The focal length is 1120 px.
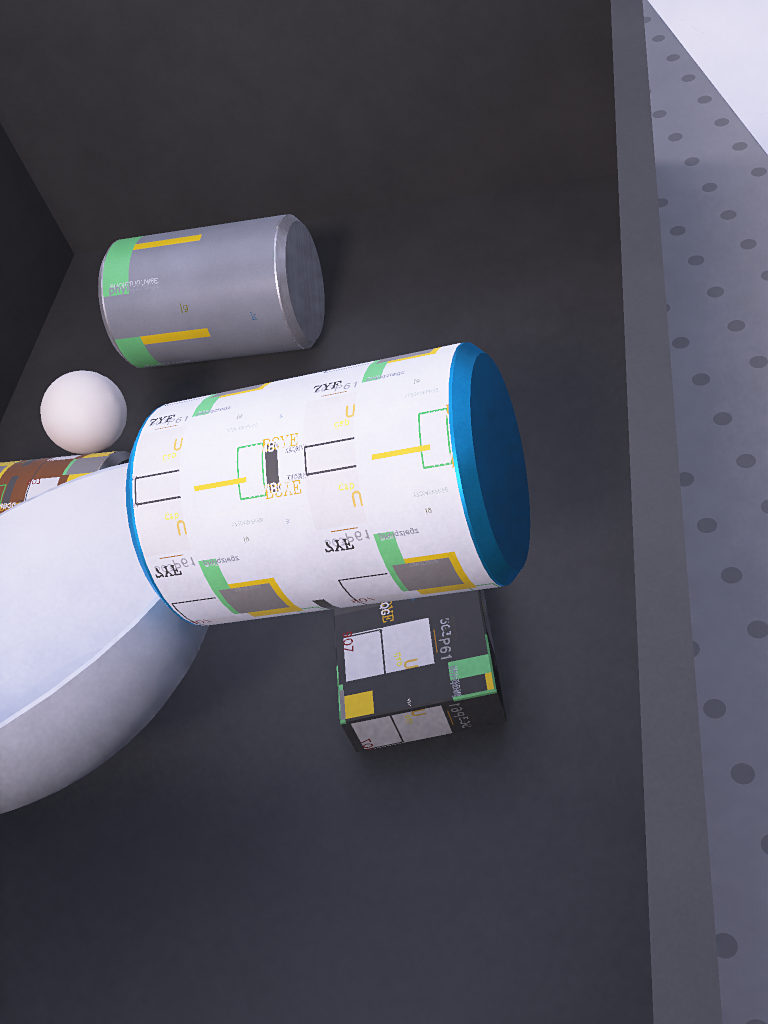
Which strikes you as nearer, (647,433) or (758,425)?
(647,433)

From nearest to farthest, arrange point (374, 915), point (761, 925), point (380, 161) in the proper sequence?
point (761, 925), point (374, 915), point (380, 161)

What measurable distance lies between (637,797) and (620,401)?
0.693 ft

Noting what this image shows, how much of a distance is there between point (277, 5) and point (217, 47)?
0.045 m

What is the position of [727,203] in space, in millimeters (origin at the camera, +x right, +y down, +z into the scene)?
(196, -176, 639)

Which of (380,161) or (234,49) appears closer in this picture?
(234,49)

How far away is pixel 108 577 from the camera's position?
49.0cm

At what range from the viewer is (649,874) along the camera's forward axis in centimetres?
18.9

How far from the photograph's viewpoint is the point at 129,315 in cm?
61.4

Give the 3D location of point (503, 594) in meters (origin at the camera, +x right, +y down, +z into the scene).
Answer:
(0.053, 0.037, 0.501)

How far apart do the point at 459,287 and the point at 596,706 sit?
286 millimetres

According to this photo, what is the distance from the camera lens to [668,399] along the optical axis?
0.257 m

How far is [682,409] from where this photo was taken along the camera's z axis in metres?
0.548

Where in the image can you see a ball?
(83, 412)

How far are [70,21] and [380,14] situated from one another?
0.585ft

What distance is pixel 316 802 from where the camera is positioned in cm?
45.8

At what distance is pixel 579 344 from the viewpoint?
23.27 inches

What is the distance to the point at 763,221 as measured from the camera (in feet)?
2.039
